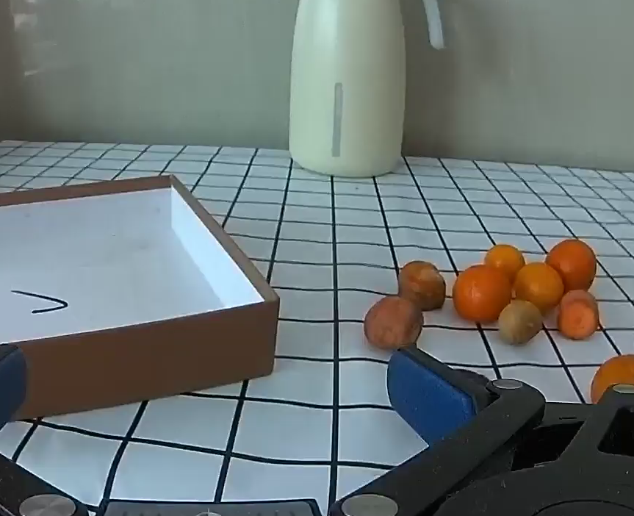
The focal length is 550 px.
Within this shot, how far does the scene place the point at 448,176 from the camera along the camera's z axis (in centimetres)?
63.0

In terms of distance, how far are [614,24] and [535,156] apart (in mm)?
230

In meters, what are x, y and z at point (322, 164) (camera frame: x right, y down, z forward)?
(0.008, -0.102, 0.600)

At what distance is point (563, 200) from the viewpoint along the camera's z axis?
22.84 inches

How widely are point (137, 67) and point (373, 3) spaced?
343mm

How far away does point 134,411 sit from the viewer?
25.2 cm

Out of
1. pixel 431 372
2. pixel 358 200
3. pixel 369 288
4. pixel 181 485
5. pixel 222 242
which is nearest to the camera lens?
pixel 431 372

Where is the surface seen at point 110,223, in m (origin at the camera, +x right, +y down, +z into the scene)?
(-0.164, -0.026, 0.416)

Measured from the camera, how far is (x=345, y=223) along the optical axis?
0.490 meters

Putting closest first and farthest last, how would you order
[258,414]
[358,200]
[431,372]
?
1. [431,372]
2. [258,414]
3. [358,200]

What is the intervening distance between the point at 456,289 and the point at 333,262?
0.106 metres

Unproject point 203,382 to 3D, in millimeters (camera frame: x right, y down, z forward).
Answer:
(-56, 64, 271)

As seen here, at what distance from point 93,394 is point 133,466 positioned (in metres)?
0.045

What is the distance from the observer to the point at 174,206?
426 millimetres

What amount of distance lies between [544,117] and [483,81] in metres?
0.105

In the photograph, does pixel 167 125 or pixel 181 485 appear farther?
pixel 167 125

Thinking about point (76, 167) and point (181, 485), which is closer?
point (181, 485)

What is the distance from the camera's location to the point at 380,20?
545 mm

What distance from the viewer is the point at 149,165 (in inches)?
24.09

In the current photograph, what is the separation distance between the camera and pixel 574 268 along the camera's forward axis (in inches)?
14.27

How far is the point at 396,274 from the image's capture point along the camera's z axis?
406mm

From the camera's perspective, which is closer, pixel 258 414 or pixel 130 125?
pixel 258 414

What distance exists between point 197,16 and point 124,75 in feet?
0.434
